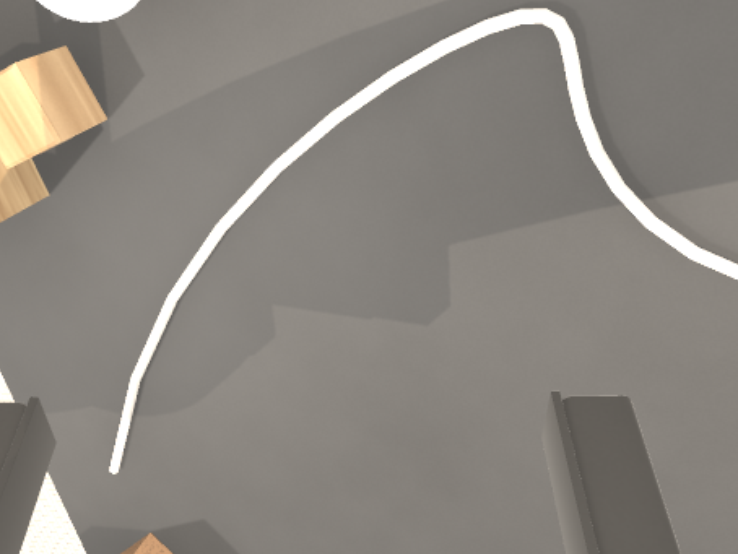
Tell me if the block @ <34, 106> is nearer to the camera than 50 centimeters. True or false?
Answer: True.
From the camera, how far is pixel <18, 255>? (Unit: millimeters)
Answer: It's roughly 280 millimeters from the lens.
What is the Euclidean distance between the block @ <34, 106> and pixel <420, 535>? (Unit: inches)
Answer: Around 6.9 inches, point to point.
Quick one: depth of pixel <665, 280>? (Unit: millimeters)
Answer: Maybe 208 millimeters.
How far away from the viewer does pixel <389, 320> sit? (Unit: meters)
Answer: It's 0.241 meters away.
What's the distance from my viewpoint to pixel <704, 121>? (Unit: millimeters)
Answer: It's roughly 188 millimeters from the lens.
